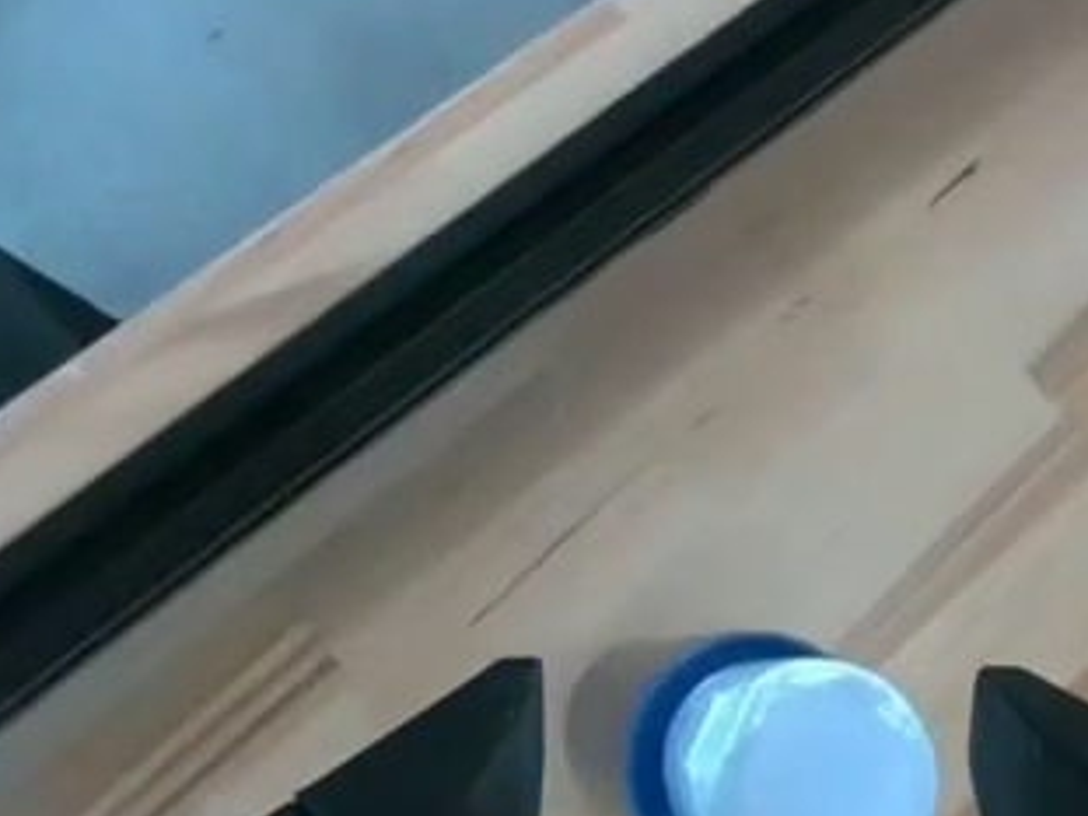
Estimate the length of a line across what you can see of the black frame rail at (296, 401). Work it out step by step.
Real span ≈ 2.4 cm
Endpoints: (266, 359), (342, 464)
Apparent span = sqrt((342 - 266)^2 + (464 - 359)^2) = 130 px
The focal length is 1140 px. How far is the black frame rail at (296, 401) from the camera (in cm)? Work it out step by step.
Distance from the camera = focal length * real span / apparent span = 1140 * 2.4 / 130 = 21.0 cm
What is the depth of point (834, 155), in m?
0.24
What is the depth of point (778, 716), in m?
0.12
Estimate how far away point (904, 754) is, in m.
0.12
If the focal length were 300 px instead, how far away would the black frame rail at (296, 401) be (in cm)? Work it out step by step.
Distance from the camera = focal length * real span / apparent span = 300 * 2.4 / 130 = 5.5 cm
